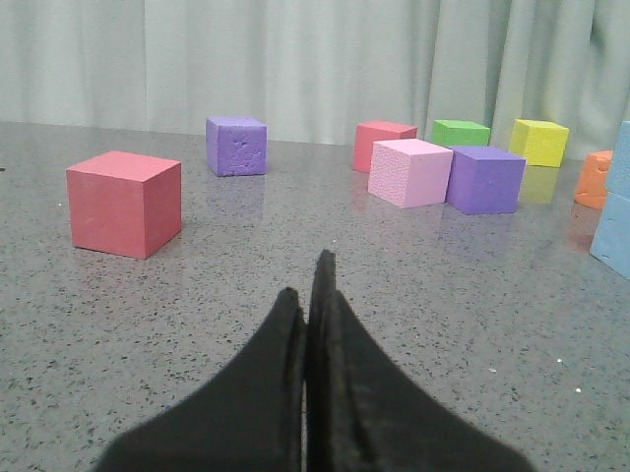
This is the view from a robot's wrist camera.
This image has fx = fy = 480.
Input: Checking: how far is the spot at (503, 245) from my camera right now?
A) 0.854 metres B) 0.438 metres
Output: B)
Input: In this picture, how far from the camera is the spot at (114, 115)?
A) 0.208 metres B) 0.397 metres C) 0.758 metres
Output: C)
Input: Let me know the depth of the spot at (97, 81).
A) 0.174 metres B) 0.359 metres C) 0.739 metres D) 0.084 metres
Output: C)
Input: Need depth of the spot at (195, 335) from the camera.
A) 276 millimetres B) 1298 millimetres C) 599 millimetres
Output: A)
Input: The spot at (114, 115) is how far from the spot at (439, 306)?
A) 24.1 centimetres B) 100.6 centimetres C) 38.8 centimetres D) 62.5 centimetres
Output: D)
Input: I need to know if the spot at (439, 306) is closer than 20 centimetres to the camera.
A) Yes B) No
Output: B)
